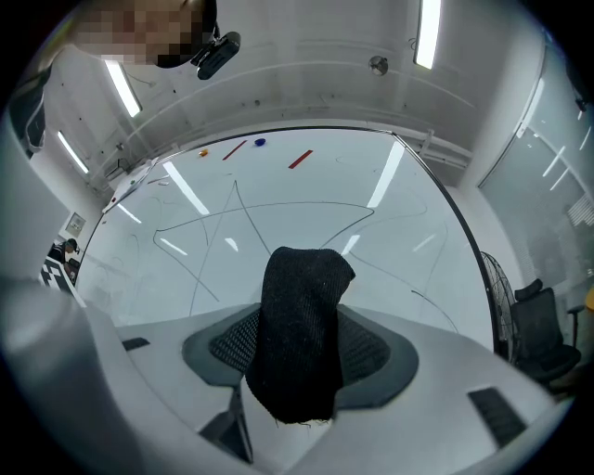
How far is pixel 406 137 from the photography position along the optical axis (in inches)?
43.15

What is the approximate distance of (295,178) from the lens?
0.229m

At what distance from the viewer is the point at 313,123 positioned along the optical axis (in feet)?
3.670

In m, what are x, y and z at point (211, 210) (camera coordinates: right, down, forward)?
(-0.145, -0.044, 0.208)

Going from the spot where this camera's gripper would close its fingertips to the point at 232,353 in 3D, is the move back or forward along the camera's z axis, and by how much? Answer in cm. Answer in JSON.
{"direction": "back", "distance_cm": 4.4}

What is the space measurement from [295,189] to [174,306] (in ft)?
0.779

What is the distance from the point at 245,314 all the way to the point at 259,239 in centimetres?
9.9

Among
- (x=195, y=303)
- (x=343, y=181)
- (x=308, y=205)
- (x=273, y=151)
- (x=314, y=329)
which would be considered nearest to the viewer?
(x=314, y=329)

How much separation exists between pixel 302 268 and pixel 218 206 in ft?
0.606

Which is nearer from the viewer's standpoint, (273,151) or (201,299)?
(201,299)

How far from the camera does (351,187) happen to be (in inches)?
8.28

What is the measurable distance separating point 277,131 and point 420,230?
0.438m

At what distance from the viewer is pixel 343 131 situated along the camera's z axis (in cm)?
33.9

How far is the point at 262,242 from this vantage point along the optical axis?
0.170 m

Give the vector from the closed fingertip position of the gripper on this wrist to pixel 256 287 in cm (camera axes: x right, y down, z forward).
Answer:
(-3.9, 0.2, 3.6)

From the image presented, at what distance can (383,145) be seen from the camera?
0.959ft

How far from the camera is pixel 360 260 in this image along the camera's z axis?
0.150 m

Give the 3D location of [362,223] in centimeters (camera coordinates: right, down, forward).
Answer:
(8.4, -1.8, 17.5)

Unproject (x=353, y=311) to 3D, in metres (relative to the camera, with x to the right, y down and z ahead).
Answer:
(0.040, 0.055, 0.092)

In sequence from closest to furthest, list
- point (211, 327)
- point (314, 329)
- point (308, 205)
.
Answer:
point (211, 327) → point (314, 329) → point (308, 205)

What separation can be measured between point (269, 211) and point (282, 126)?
1.404 metres

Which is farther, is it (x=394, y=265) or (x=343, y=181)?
(x=343, y=181)

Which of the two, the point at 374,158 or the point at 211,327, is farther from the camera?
the point at 374,158

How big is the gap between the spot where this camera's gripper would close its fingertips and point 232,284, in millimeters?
78

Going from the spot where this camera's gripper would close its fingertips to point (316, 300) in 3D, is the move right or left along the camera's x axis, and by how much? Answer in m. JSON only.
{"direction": "right", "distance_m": 0.021}

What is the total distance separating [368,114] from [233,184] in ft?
6.684

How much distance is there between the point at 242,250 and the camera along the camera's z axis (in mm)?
167
